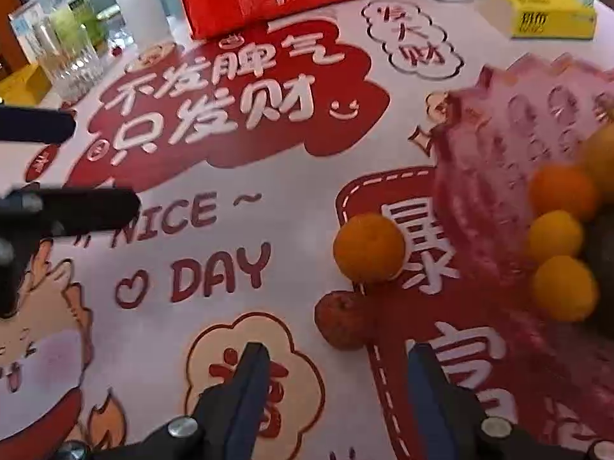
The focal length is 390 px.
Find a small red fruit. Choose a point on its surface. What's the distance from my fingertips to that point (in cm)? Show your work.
Where the fingertips would meet: at (340, 358), depth ≈ 12.9 cm
Small red fruit: at (344, 321), depth ≈ 18.5 cm
Ahead = object depth − fingertip depth = 18.5 − 12.9 = 5.6 cm
Right of the fingertips ≈ 0.3 cm
Down from the fingertips ≈ -0.3 cm
Distance = √(ahead² + right² + down²) = √(5.6² + 0.3² + (-0.3)²) = 5.6 cm
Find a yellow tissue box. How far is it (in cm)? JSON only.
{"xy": [544, 4], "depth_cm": 32.9}
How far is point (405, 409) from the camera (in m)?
0.182
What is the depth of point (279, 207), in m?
0.261
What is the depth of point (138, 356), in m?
0.211
